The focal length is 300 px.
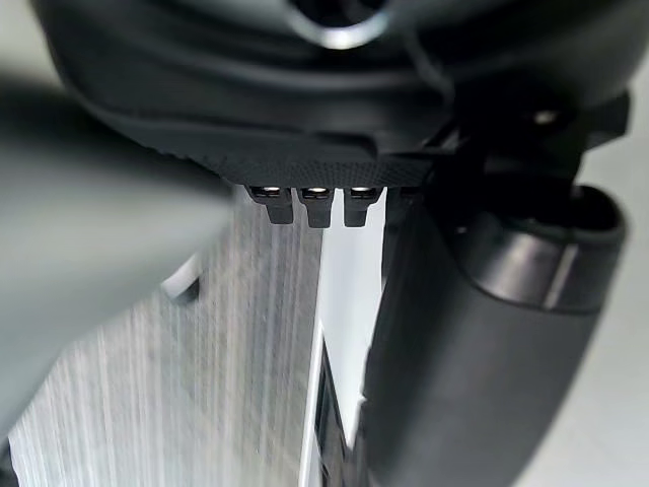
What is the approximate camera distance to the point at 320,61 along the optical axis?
1.65 inches

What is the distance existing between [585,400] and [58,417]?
0.98m

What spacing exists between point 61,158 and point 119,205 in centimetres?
1.8

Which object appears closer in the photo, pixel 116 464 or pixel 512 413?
pixel 512 413

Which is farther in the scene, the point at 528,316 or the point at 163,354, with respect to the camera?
the point at 163,354

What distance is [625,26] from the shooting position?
3.9 cm

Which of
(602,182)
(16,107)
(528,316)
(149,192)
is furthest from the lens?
(602,182)

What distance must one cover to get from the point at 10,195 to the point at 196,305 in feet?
2.13

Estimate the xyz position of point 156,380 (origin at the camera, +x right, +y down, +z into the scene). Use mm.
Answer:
(-415, 279, 694)

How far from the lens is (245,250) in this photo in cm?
65.2

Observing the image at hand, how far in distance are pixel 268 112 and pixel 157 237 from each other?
81mm

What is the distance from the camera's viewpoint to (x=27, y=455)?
0.70m

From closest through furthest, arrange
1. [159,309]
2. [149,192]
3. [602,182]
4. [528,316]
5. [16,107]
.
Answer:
1. [528,316]
2. [16,107]
3. [149,192]
4. [602,182]
5. [159,309]

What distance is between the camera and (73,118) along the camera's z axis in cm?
8.1

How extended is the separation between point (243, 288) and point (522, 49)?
0.68m

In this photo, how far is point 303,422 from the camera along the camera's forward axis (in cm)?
77.2

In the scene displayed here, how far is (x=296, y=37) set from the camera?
1.58 inches

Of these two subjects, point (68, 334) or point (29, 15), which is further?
point (68, 334)

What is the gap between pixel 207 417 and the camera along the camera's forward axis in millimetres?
732

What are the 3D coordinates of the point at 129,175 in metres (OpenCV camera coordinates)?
(-0.063, -0.025, 0.092)

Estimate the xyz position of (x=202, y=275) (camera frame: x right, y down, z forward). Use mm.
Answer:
(-293, 36, 653)

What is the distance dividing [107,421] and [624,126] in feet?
3.16

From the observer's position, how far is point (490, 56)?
0.04 metres
